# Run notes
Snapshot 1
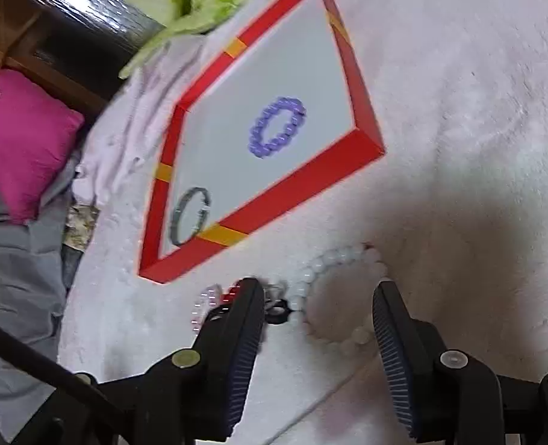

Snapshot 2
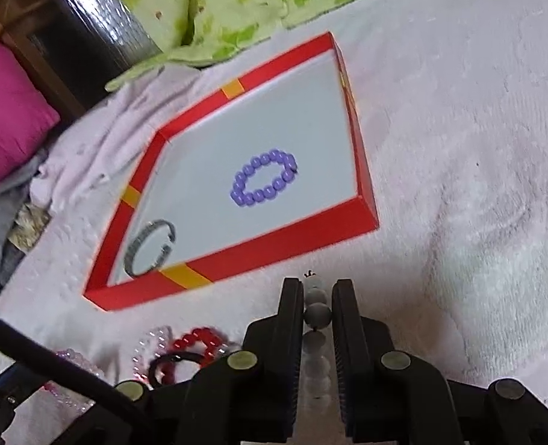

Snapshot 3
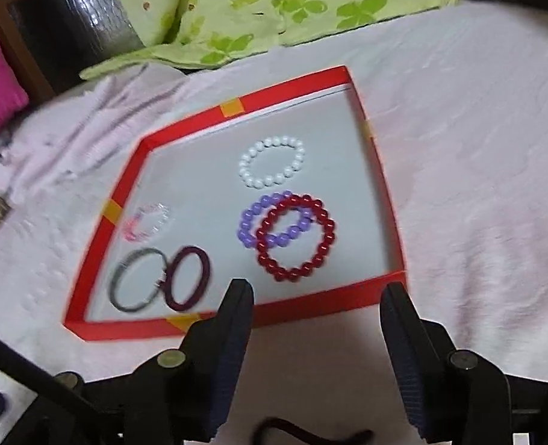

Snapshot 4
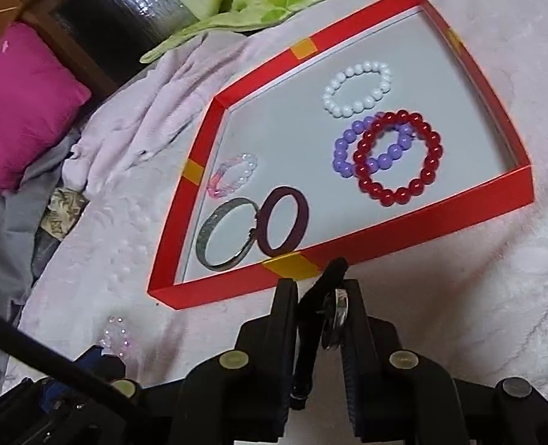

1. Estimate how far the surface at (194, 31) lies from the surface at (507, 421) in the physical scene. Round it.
76 centimeters
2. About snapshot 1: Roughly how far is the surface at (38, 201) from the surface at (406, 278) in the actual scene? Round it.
102 centimeters
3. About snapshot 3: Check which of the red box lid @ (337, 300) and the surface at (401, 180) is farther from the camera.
the surface at (401, 180)
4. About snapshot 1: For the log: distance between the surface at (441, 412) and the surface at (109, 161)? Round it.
77 centimeters
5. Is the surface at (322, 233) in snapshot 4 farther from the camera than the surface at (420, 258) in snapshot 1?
yes
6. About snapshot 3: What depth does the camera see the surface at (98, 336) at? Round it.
27 centimeters
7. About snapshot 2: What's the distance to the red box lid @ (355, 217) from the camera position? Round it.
21 centimeters
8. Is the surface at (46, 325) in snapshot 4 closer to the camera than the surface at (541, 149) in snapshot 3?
no
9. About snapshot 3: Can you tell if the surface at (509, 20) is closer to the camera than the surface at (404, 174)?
no
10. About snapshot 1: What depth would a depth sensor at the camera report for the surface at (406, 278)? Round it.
17 centimeters
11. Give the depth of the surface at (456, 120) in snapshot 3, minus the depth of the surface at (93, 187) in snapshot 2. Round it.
-37 centimeters
